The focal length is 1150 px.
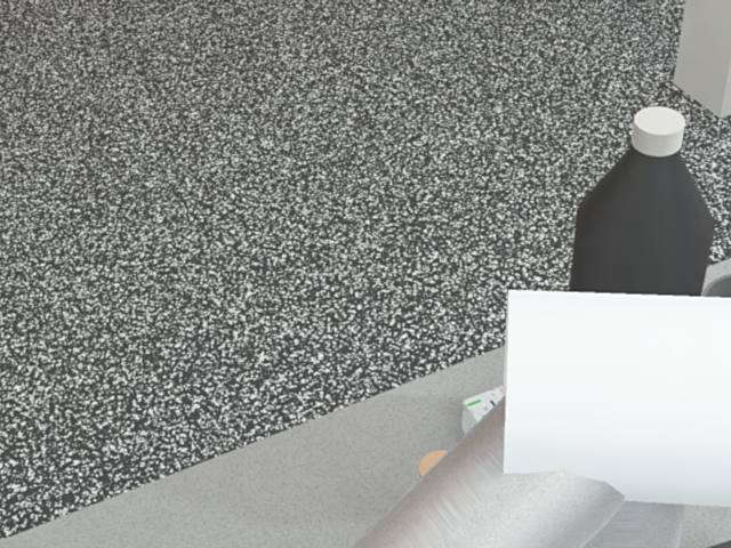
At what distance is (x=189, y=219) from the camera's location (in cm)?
219.9

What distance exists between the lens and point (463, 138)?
2.35 metres

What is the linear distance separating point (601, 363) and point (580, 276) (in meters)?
0.35

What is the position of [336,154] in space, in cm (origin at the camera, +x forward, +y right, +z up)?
(233.3, -5.9, 24.1)

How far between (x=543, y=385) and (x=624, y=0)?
2.47 m

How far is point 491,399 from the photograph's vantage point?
914 millimetres

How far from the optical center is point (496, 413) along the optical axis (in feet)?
1.51

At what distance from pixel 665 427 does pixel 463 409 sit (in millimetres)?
500

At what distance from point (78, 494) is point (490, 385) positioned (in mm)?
948

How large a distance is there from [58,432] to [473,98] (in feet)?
3.76

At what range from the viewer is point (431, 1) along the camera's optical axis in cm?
277.9

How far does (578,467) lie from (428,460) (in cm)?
34.2

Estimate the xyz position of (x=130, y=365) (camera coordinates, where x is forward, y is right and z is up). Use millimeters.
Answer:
(1915, -392, -154)

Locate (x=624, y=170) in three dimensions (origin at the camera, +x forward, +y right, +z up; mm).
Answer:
(729, 162, 65)

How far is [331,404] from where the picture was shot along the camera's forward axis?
1832 mm

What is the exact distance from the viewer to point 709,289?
3.063ft

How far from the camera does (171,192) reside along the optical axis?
2266mm

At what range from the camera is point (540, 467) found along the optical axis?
43.6cm
